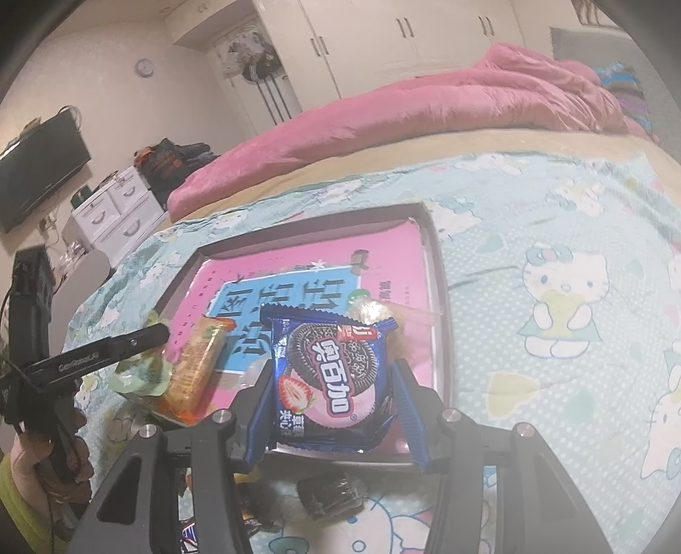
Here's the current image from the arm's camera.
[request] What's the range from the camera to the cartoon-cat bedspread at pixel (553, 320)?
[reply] 138 millimetres.
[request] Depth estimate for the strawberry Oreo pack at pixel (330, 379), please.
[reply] 102 millimetres.
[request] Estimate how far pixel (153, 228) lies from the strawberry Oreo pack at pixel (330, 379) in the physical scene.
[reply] 1700 millimetres.
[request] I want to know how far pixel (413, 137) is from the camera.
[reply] 488 millimetres.
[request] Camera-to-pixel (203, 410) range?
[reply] 172 millimetres.
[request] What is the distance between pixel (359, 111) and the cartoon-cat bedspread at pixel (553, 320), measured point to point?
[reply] 586 millimetres.
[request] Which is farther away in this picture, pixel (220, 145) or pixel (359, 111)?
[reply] Pixel (220, 145).
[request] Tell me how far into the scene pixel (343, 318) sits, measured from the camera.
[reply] 122 millimetres.
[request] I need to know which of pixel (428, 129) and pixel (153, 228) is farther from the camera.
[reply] Pixel (153, 228).
